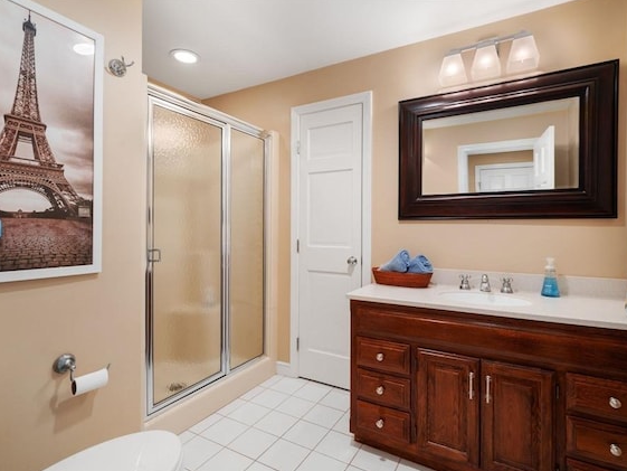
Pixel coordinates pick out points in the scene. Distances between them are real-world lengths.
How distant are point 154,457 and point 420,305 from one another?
4.14 ft

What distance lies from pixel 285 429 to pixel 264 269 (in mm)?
1175

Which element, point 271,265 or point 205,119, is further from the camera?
point 271,265

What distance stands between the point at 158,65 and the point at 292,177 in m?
1.33

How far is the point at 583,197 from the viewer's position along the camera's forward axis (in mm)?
1666

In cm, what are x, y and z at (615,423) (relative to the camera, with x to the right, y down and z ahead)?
(118, 73, 121)

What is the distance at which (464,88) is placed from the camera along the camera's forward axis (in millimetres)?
1959

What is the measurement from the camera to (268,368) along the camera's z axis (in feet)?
8.53

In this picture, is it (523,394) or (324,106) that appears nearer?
(523,394)

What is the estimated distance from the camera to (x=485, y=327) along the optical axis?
144cm

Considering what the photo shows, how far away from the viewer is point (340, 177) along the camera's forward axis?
2400mm

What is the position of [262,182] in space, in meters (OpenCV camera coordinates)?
(-0.43, -0.44, 2.61)

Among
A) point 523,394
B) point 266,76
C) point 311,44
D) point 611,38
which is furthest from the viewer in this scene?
point 266,76

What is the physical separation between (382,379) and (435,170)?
1.34 m

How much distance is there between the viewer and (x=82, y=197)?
1.34 m

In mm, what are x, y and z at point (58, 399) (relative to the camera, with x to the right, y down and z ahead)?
(-1043, 673, 1301)

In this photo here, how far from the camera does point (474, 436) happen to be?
145cm

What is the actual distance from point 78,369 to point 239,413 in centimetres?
108

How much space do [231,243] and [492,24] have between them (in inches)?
86.8

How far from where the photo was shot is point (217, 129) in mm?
2176

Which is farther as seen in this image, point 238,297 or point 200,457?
point 238,297

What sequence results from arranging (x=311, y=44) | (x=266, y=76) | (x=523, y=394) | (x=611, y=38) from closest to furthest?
1. (x=523, y=394)
2. (x=611, y=38)
3. (x=311, y=44)
4. (x=266, y=76)

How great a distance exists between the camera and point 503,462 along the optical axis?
140 cm
